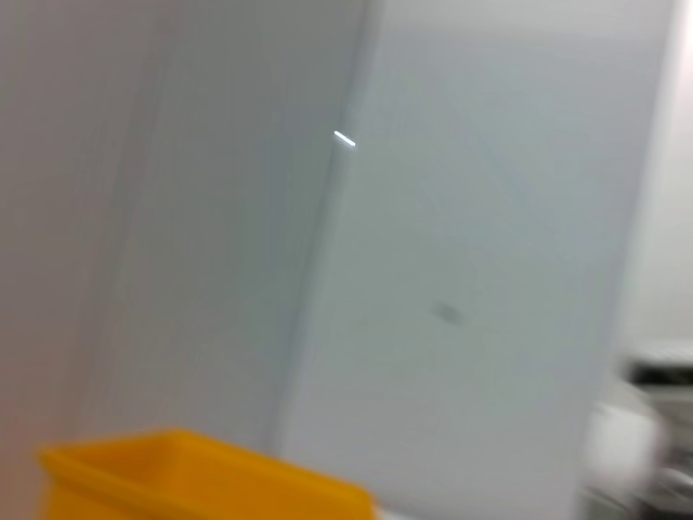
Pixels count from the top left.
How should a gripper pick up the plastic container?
Grip it by the rim.
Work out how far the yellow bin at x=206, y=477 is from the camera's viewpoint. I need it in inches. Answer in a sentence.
Measured from the camera, the yellow bin at x=206, y=477 is 21.6 inches away.
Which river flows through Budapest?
The Danube flows through Budapest.
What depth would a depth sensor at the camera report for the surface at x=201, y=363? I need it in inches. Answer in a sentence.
The surface at x=201, y=363 sits 26.5 inches from the camera.
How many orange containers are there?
Just one.
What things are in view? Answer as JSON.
["yellow-orange bin", "pale grey panels", "blurry white object", "blurry dark and grey items"]
